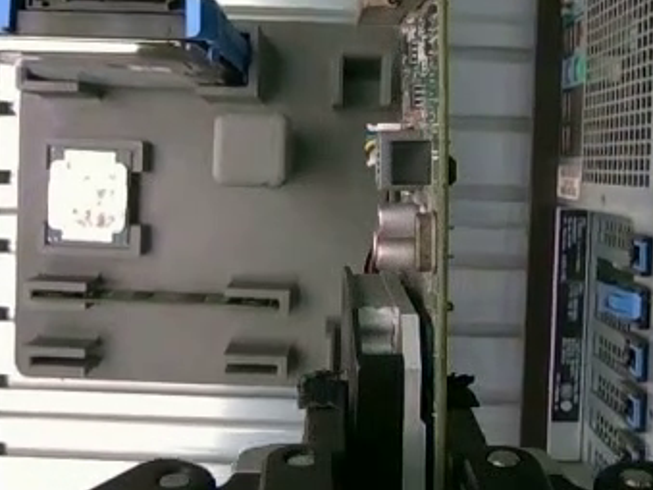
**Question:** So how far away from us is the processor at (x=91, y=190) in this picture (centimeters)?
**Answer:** 42.1 centimeters

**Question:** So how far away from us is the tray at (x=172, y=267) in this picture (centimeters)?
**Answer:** 44.1 centimeters

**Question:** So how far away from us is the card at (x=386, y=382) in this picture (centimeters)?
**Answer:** 12.6 centimeters

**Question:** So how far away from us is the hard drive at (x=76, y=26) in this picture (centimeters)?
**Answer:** 28.0 centimeters

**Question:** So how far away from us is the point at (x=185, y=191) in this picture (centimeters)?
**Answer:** 43.6 centimeters

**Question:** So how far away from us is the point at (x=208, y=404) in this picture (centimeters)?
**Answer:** 45.6 centimeters

